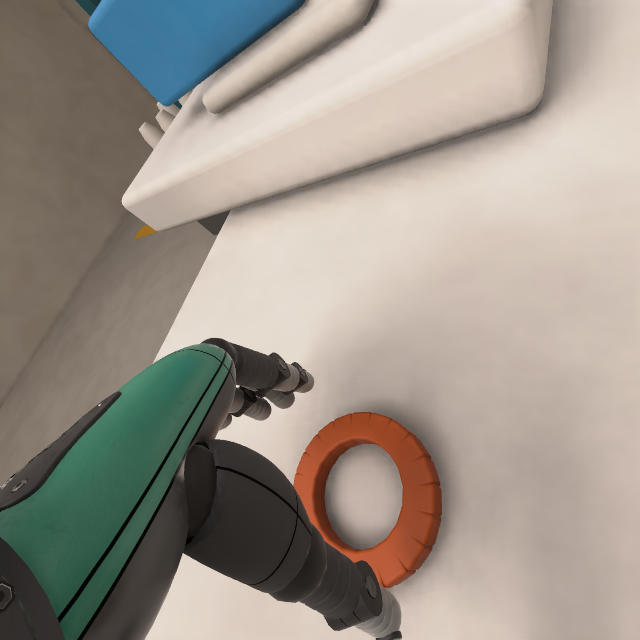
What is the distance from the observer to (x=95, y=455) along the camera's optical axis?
0.249 ft

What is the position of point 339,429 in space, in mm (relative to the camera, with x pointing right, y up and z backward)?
(12, -69, -223)

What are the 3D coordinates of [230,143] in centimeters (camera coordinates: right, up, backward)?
(-10.1, 20.0, -40.0)

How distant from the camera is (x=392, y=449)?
198 mm

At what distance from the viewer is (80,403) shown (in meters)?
2.389

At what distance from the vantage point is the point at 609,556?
14.1cm

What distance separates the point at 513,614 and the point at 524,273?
0.174 meters

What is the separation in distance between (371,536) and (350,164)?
32.7 centimetres

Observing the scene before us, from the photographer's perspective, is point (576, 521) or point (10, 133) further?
point (10, 133)

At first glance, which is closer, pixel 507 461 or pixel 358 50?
pixel 507 461

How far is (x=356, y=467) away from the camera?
22.0cm

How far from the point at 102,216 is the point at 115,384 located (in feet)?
8.753

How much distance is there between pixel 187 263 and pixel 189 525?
2.617 meters

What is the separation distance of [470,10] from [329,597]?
1.105 feet

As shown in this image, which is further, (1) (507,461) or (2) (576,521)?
(1) (507,461)

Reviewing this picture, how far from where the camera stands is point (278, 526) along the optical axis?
95 mm

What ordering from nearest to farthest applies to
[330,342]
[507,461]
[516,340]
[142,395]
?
[142,395] < [507,461] < [516,340] < [330,342]

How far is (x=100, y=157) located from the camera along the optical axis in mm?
4006

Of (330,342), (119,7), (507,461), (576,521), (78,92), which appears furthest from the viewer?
(78,92)

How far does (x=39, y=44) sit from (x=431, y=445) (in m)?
5.290

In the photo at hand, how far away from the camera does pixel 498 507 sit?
0.169 metres

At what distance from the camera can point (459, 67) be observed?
0.837ft

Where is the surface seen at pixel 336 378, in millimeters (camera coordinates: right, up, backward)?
(12, -43, -261)
